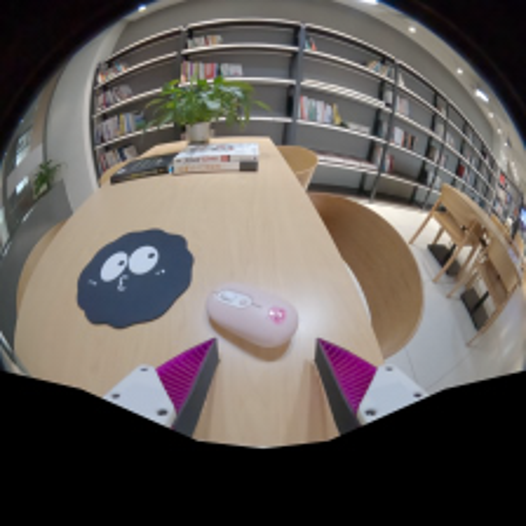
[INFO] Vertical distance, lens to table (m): 0.208
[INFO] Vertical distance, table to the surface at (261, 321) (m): 0.034
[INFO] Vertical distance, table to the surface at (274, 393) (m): 0.000
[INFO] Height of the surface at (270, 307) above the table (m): 0.036
